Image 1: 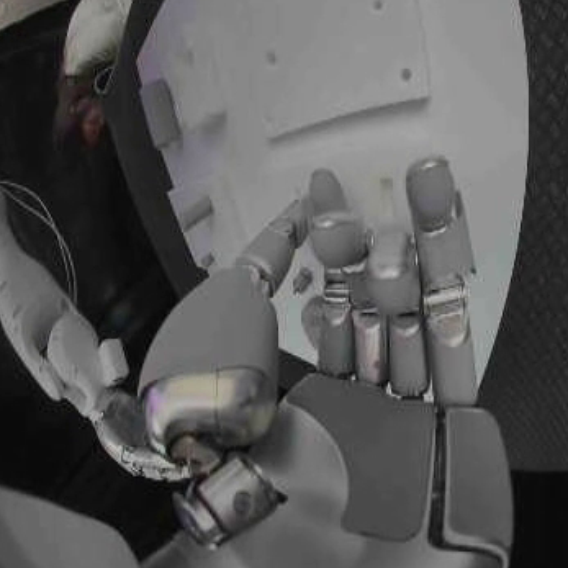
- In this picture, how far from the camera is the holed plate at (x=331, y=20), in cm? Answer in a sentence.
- From the lens, the holed plate at (x=331, y=20) is about 8.0 centimeters away.
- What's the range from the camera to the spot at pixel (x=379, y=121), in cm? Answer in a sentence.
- The spot at pixel (x=379, y=121) is at a depth of 10.0 centimeters.
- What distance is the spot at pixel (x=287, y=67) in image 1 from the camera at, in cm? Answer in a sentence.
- The spot at pixel (x=287, y=67) in image 1 has a depth from the camera of 10.8 centimeters.
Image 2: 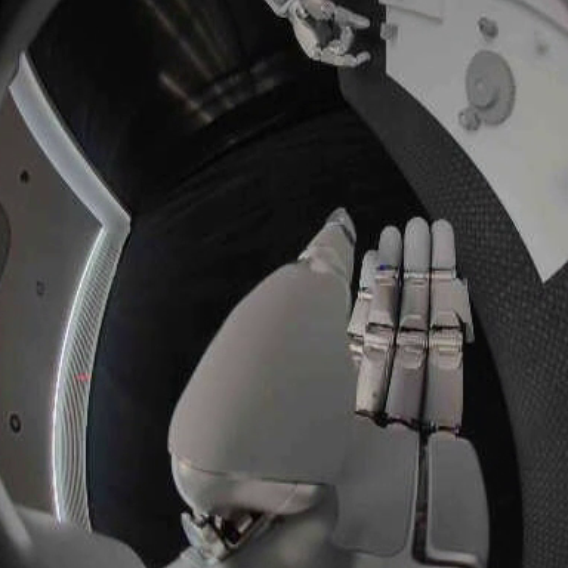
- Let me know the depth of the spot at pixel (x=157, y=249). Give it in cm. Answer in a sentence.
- The photo places the spot at pixel (x=157, y=249) at a depth of 120.9 centimeters.
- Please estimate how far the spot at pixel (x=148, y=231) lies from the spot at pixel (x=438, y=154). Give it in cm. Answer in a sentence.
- Measured point to point, the spot at pixel (x=148, y=231) and the spot at pixel (x=438, y=154) are 175.8 centimeters apart.
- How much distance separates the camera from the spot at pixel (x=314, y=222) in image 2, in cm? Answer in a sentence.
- The camera is separated from the spot at pixel (x=314, y=222) in image 2 by 83.6 centimeters.
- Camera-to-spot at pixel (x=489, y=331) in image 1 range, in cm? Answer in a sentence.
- Judging by eye, the spot at pixel (x=489, y=331) in image 1 is 11.2 centimeters from the camera.
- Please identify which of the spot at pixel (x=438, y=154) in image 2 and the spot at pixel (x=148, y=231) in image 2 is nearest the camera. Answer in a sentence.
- Between the spot at pixel (x=438, y=154) in image 2 and the spot at pixel (x=148, y=231) in image 2, the lens is nearest to the spot at pixel (x=438, y=154) in image 2.
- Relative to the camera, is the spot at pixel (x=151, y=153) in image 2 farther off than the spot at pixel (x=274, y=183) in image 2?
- yes
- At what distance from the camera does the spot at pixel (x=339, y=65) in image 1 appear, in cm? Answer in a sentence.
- From where the picture was taken, the spot at pixel (x=339, y=65) in image 1 is about 9.1 centimeters away.
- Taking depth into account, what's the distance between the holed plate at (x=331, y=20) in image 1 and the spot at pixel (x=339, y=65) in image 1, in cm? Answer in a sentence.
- The estimated distance from the spot at pixel (x=339, y=65) in image 1 to the holed plate at (x=331, y=20) in image 1 is 2.2 centimeters.
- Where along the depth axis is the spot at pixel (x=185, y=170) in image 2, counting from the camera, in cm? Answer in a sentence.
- The camera is separated from the spot at pixel (x=185, y=170) in image 2 by 155.3 centimeters.
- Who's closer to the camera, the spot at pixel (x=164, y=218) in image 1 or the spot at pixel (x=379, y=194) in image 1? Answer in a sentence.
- Of the spot at pixel (x=164, y=218) in image 1 and the spot at pixel (x=379, y=194) in image 1, the shallower in depth is the spot at pixel (x=379, y=194) in image 1.
